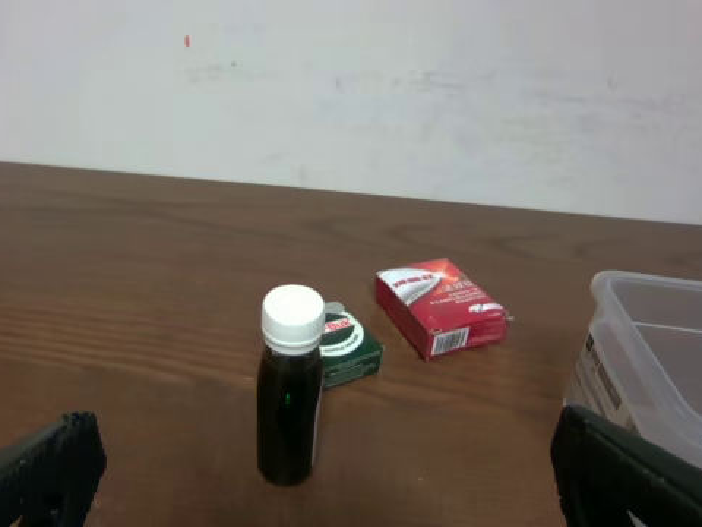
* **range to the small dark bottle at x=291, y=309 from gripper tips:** 5 inches
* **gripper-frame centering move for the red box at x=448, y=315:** right 4 inches, down 5 inches
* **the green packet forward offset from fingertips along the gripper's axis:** 8 inches
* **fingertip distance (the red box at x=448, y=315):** 11 inches
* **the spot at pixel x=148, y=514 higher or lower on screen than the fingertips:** lower
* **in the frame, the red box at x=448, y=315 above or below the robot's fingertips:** above
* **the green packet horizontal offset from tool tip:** right 1 inch
